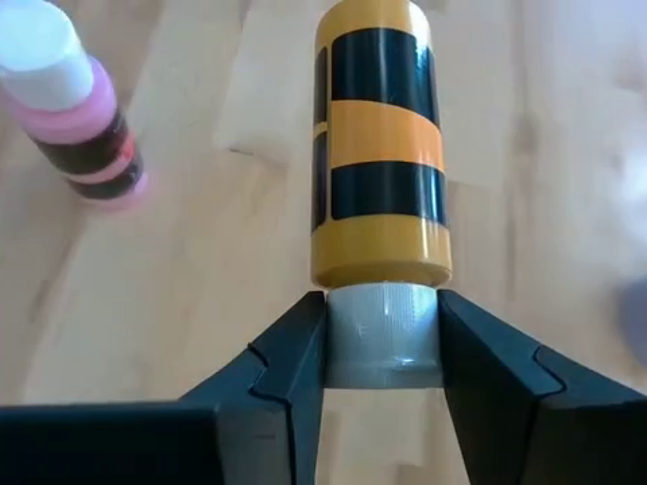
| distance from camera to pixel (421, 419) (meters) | 0.210 |
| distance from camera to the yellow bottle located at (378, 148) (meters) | 0.099 |
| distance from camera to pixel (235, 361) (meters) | 0.070 |
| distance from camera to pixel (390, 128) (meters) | 0.101 |
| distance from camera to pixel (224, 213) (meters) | 0.225 |
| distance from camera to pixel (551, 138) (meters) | 0.281 |
